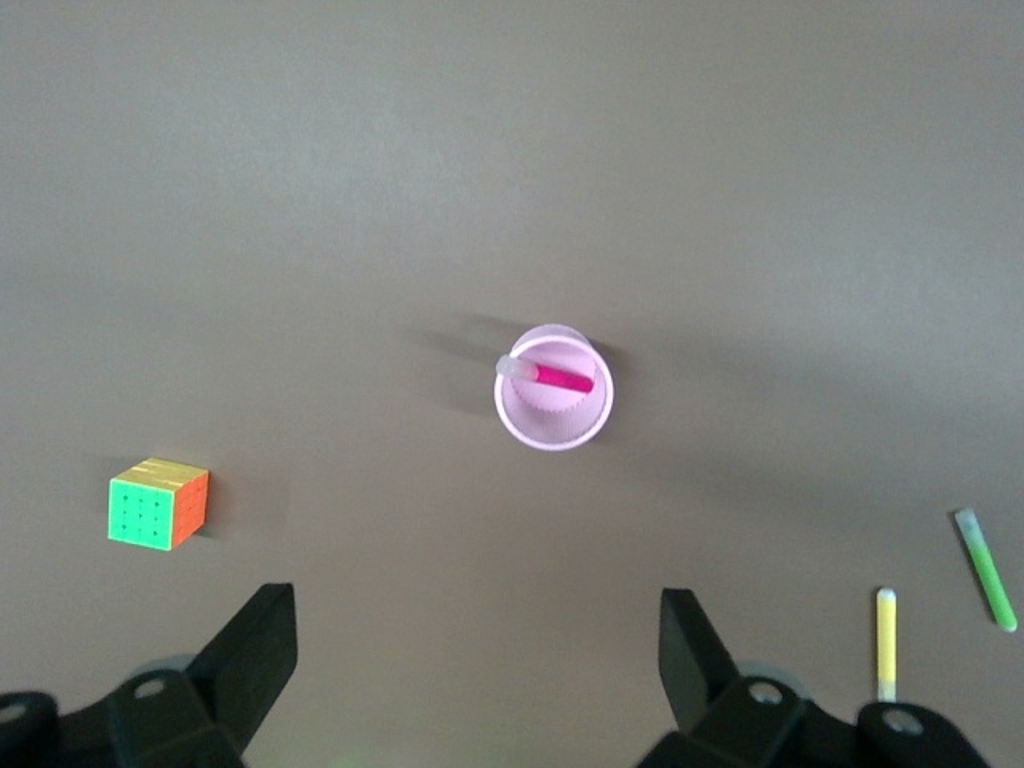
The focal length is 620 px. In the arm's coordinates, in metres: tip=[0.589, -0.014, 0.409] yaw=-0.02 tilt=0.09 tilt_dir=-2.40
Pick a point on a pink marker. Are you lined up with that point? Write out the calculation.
Pink marker: pixel (509, 367)
Where the gripper would land: (534, 391)
Error right in the picture ≈ -0.014 m
Error up in the picture ≈ 0.035 m
Picture right, in the arm's axes = (cos(yaw), sin(yaw)) = (cos(-0.02), sin(-0.02)) = (1.000, -0.020)
Picture up, in the arm's axes = (-sin(yaw), cos(yaw)) = (0.020, 1.000)
Move = error right × picture right + error up × picture up = -0.014 × (1.000, -0.020) + 0.035 × (0.020, 1.000) = (-0.013, 0.035) m
Target = tip + move = (0.589, -0.014) + (-0.013, 0.035) = (0.576, 0.021) m
Distance to move = √((-0.013)² + 0.035²) = 0.037 m
Lined up (within 0.02 m)? 0.037 ≥ 0.02, so no
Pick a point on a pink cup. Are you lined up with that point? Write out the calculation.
Pink cup: pixel (549, 416)
Where the gripper would land: (534, 391)
Error right in the picture ≈ 0.014 m
Error up in the picture ≈ -0.021 m
Picture right, in the arm's axes = (cos(yaw), sin(yaw)) = (cos(-0.02), sin(-0.02)) = (1.000, -0.020)
Picture up, in the arm's axes = (-sin(yaw), cos(yaw)) = (0.020, 1.000)
Move = error right × picture right + error up × picture up = 0.014 × (1.000, -0.020) + (-0.021) × (0.020, 1.000) = (0.014, -0.021) m
Target = tip + move = (0.589, -0.014) + (0.014, -0.021) = (0.603, -0.035) m
Distance to move = √(0.014² + (-0.021)²) = 0.025 m
Lined up (within 0.02 m)? 0.025 ≥ 0.02, so no
